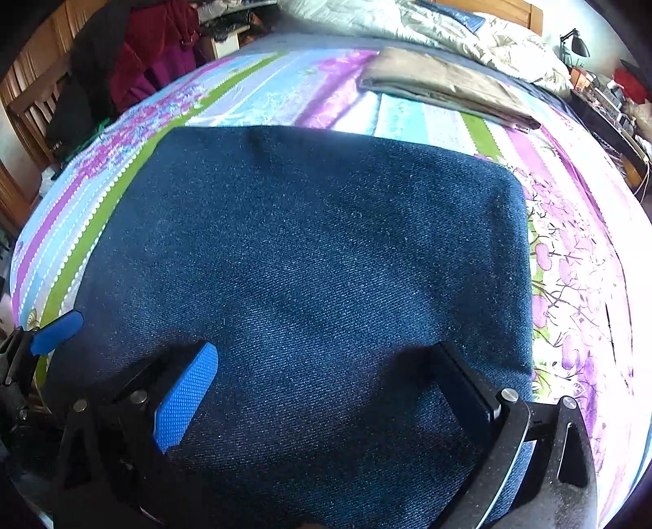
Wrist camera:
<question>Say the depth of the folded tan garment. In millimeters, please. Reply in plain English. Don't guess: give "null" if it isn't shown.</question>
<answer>The camera sees the folded tan garment at a depth of 276mm.</answer>
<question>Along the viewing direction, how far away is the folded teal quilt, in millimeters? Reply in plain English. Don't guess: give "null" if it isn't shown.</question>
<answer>null</answer>
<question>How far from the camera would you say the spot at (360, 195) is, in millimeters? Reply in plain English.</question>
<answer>The depth of the spot at (360, 195) is 139mm.</answer>
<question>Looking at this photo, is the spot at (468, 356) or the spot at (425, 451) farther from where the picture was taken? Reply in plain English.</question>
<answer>Of the two, the spot at (468, 356) and the spot at (425, 451), the farther is the spot at (468, 356).</answer>
